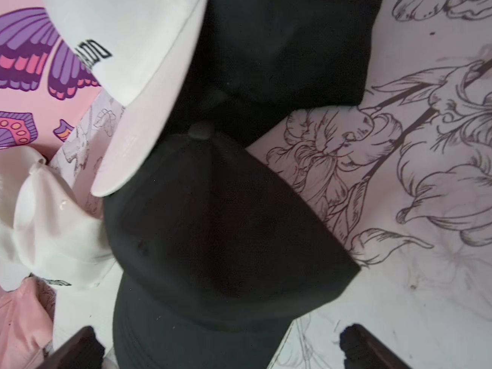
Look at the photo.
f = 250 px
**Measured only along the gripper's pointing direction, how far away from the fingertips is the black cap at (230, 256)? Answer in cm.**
3.7

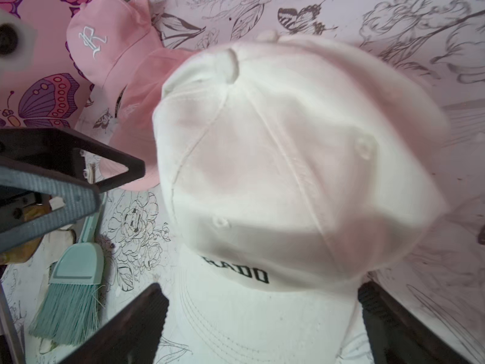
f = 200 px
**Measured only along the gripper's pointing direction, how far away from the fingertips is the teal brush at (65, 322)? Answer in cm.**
9.3

